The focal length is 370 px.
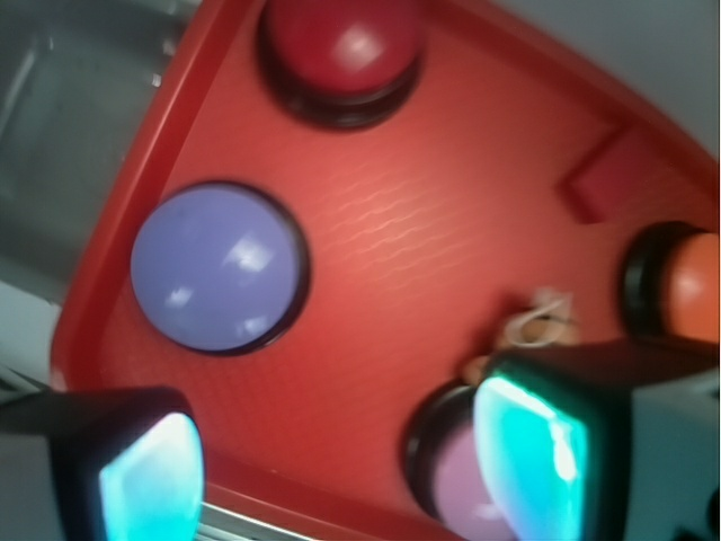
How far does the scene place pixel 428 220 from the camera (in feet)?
0.654

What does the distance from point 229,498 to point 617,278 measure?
9.83 inches

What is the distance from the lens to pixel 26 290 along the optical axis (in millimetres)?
185

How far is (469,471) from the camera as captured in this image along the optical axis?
0.562 feet

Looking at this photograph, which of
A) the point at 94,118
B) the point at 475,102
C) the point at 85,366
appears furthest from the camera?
the point at 94,118

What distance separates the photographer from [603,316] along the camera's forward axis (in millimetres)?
214

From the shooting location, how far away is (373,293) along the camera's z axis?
197 mm

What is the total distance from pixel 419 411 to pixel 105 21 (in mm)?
302

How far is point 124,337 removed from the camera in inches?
7.14

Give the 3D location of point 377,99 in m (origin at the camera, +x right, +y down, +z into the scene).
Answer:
(0.017, -0.084, 0.175)

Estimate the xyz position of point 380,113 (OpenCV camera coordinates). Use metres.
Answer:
(0.019, -0.081, 0.184)

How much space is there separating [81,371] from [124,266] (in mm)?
55

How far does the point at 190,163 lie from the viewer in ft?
0.605

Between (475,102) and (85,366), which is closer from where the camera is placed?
(85,366)

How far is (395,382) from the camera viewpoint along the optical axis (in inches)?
7.84

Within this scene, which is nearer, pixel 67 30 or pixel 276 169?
pixel 276 169

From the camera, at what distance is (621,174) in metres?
0.200

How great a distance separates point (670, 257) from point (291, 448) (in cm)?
23.0

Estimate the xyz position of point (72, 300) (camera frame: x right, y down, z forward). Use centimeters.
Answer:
(-12.4, 1.1, 16.4)

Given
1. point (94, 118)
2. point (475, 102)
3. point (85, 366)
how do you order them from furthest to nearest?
point (94, 118) > point (475, 102) > point (85, 366)

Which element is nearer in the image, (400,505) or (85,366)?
(85,366)

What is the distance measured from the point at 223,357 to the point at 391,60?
163 millimetres

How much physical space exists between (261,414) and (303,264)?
83 mm
